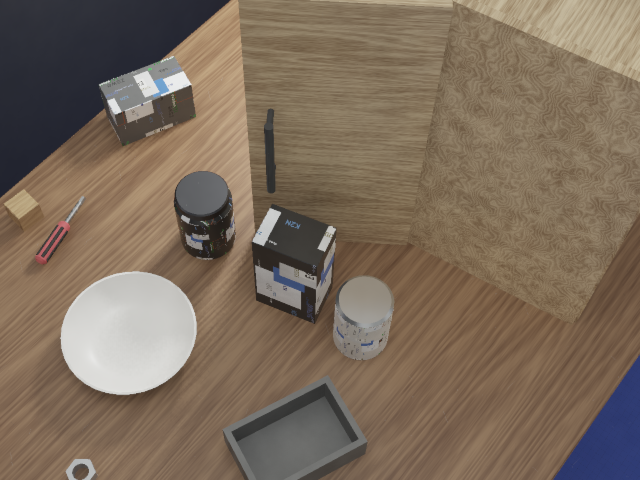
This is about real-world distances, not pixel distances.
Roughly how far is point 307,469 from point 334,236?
287 mm

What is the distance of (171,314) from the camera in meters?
1.32

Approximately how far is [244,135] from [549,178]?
0.53 m

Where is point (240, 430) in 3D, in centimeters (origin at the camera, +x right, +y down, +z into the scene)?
(-9.9, 23.7, 121.2)

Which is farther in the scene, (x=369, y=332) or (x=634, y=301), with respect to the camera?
(x=634, y=301)

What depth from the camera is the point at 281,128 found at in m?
1.16

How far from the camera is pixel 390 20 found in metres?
1.00

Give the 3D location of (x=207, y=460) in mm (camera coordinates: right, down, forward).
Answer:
(-142, 278, 1229)

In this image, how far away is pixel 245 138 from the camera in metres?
1.48

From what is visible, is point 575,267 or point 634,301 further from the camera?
point 634,301

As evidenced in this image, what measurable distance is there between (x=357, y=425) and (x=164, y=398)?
0.26m

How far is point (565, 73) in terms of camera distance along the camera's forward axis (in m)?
0.97

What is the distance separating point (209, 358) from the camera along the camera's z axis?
1298 millimetres

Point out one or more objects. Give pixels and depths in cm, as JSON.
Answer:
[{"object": "jar", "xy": [205, 215], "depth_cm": 127.2}, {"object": "screwdriver", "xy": [57, 235], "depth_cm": 136.7}]

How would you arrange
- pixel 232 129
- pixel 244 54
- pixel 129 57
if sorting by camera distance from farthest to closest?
pixel 129 57, pixel 232 129, pixel 244 54

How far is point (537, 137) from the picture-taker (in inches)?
42.16

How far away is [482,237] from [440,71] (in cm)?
29.8

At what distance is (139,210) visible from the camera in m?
1.41
